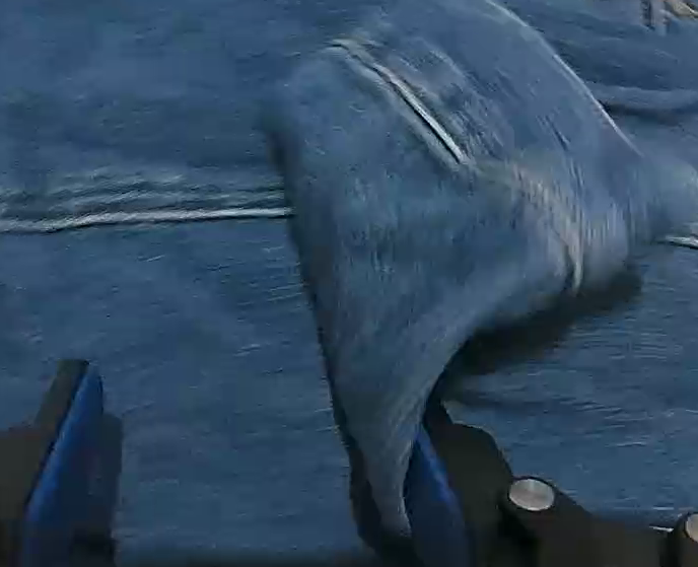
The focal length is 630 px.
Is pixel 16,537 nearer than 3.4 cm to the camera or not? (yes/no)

no

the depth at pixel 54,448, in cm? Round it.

9 cm

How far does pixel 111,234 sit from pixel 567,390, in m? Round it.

0.12 m

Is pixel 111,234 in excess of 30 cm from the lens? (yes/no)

no

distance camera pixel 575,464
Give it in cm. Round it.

13 cm

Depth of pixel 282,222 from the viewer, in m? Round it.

0.15 m

